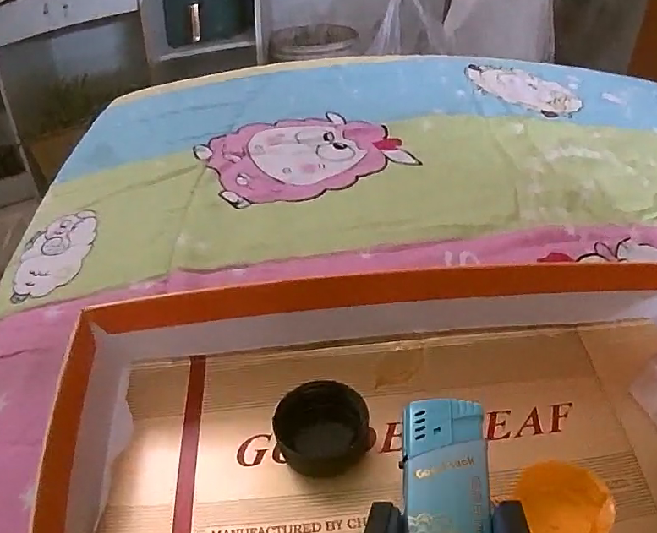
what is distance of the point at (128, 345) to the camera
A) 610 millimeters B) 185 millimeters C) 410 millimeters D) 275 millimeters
B) 185 millimeters
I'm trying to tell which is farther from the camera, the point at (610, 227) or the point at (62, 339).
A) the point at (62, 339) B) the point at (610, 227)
B) the point at (610, 227)
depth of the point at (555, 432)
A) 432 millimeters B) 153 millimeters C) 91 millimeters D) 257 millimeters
B) 153 millimeters
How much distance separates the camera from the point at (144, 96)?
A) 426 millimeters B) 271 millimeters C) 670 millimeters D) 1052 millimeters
A) 426 millimeters
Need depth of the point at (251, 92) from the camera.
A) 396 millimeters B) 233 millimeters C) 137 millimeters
A) 396 millimeters
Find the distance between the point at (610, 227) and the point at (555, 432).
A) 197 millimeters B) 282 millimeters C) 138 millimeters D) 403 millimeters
C) 138 millimeters
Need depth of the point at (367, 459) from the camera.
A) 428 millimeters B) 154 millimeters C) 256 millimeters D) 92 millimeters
B) 154 millimeters
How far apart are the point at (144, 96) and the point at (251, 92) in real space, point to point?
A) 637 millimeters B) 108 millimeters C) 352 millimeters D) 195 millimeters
B) 108 millimeters
